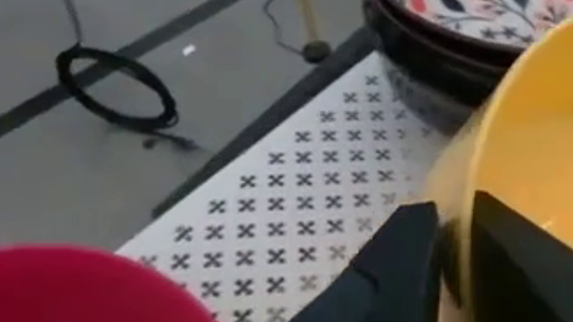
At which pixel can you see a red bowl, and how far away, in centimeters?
[20,301], 16.1 centimeters

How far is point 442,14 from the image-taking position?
0.783 feet

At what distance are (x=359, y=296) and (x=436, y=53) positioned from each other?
131 mm

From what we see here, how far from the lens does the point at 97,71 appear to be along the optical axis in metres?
1.617

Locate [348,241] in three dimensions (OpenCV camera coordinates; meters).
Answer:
(0.025, 0.031, 0.223)

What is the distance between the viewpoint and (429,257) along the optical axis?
7.7 cm

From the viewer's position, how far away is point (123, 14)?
5.888 feet

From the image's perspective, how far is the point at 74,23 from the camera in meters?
1.777

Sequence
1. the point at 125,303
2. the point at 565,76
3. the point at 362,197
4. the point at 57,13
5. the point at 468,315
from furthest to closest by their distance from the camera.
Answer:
1. the point at 57,13
2. the point at 362,197
3. the point at 125,303
4. the point at 565,76
5. the point at 468,315

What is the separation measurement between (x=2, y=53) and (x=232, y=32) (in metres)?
0.621

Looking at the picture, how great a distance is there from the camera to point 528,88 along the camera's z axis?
0.129 m

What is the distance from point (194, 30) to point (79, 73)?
34.1cm

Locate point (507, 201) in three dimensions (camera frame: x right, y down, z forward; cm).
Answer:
(5.3, 1.0, 13.0)

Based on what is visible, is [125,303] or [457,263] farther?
[125,303]

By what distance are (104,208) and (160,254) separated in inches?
47.57

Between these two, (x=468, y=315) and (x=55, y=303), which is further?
(x=55, y=303)

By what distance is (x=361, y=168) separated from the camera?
0.242 meters

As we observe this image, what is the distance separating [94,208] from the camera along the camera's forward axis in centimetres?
138.0
